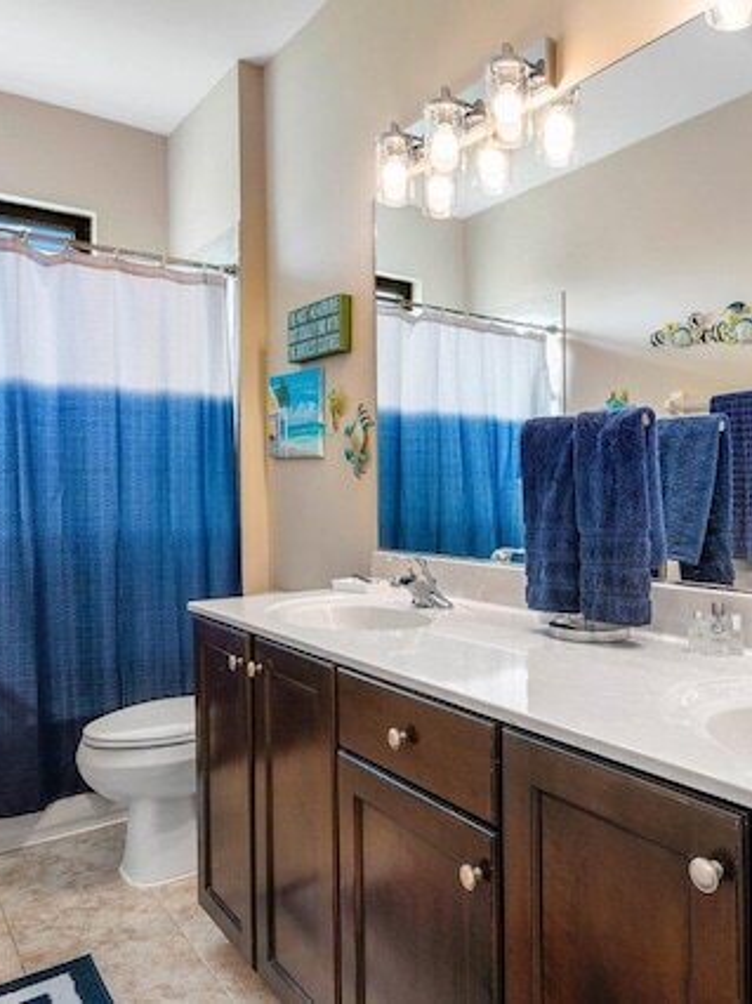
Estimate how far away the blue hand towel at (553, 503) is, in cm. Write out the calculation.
Endpoints: (548, 416), (550, 614)
Physical span ≈ 37.6 cm
Apparent span = √((550 − 548)² + (614 − 416)²) = 198 px
Focal length ≈ 790 px
Distance from the camera = focal length × physical span / apparent span = 790 × 37.6 / 198 = 150.0 cm
